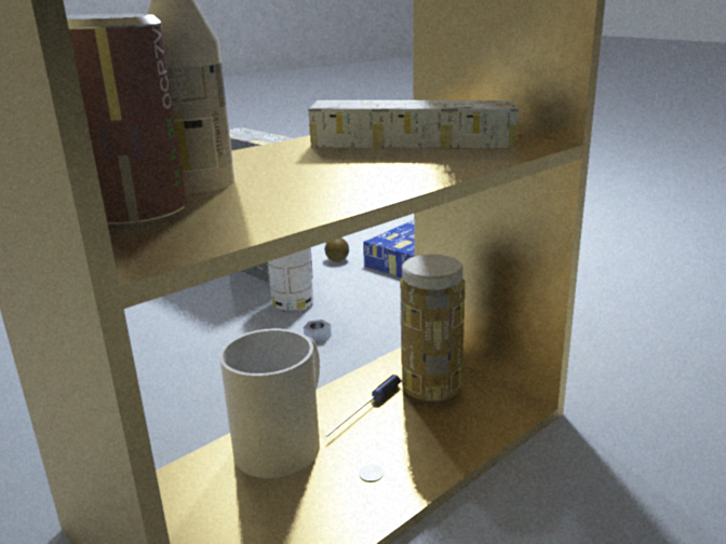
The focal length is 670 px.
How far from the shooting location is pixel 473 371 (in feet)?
2.603

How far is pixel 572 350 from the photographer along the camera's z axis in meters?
0.854

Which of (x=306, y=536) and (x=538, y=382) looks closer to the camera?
(x=306, y=536)

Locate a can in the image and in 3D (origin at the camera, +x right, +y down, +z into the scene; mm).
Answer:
[130, 116], at (-135, -91, 403)

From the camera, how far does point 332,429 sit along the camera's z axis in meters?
0.704

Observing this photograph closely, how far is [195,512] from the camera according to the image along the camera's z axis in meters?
0.604

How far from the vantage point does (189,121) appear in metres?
0.475

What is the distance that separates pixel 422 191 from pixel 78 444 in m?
0.290

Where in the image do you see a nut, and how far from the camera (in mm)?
(318, 330), 894 mm

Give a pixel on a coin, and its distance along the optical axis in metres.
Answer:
[371,473], 0.635 metres

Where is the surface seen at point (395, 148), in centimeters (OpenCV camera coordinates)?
(3.0, -11.2, 60.8)

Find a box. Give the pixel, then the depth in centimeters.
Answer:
(414, 124), 59.8 centimeters

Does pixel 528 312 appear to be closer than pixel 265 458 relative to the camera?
No

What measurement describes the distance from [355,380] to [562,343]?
242mm

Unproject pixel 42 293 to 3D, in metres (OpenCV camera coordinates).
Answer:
(-0.190, 0.013, 0.414)

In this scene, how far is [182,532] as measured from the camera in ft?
1.910

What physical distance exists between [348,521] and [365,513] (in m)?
0.018

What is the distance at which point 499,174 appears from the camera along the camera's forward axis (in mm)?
532

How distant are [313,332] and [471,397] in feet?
0.801

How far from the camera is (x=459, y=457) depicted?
65.3cm
